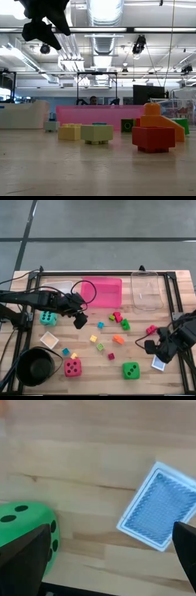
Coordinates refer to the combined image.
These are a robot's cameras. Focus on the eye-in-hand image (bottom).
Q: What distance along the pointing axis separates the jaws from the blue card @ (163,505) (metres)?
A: 0.100 metres ahead.
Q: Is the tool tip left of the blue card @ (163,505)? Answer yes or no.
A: Yes
